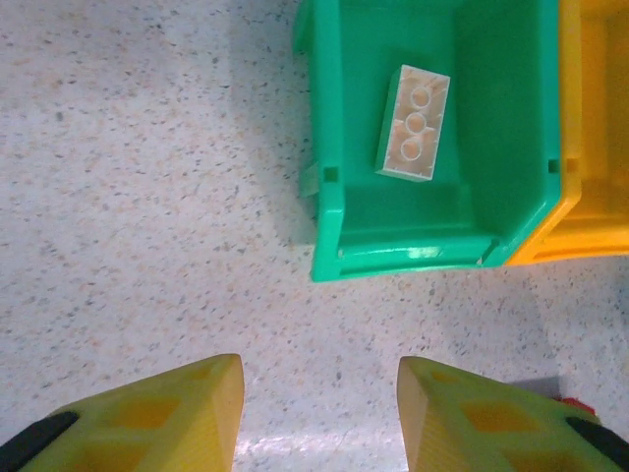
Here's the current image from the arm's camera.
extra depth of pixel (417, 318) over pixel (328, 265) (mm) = 57
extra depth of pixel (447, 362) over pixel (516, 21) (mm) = 75
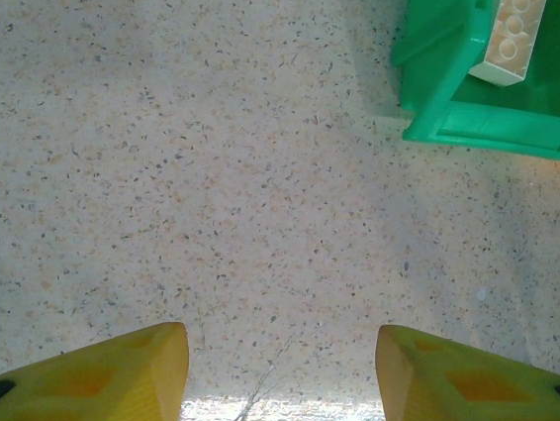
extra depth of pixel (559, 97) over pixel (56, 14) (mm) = 45
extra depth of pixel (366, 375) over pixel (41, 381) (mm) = 191
